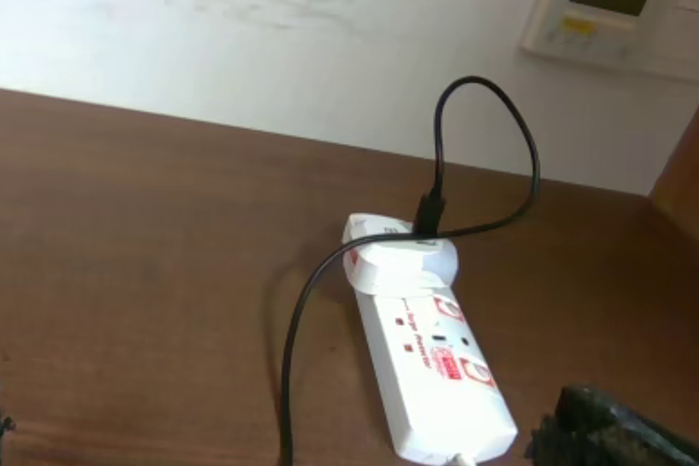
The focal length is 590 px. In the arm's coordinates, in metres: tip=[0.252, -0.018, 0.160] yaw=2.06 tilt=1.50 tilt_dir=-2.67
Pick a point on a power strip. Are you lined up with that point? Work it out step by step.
Power strip: at (447, 412)
Spot straight below the gripper: below the image
Offset right in the image ≈ 0.119 m
Offset up in the image ≈ 0.145 m
Image right, in the arm's axes = (cos(yaw), sin(yaw)) = (cos(2.06), sin(2.06)) = (-0.470, 0.883)
Image up, in the arm's axes = (-sin(yaw), cos(yaw)) = (-0.883, -0.470)
Move = offset right × image right + offset up × image up = 0.119 × (-0.470, 0.883) + 0.145 × (-0.883, -0.470) = (-0.184, 0.037) m
New position = tip + move = (0.252, -0.018) + (-0.184, 0.037) = (0.068, 0.019) m
Length of the move = √((-0.184)² + 0.037²) = 0.188 m
Lined up (within 0.02 m)? 0.188 ≥ 0.02, so no
